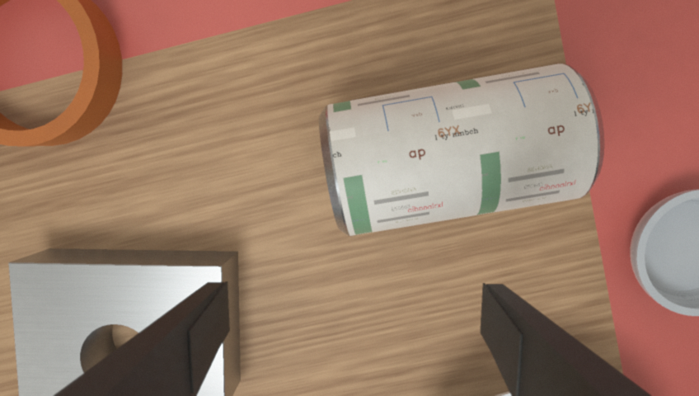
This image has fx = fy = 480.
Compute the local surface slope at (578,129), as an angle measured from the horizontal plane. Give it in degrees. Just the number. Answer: 2
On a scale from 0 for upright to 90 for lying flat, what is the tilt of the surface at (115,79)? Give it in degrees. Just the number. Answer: 0
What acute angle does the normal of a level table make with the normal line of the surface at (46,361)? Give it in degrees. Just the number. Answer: 0
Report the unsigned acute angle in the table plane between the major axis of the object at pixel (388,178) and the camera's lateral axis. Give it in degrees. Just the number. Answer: 10
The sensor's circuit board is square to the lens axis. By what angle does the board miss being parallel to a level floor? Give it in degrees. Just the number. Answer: 7
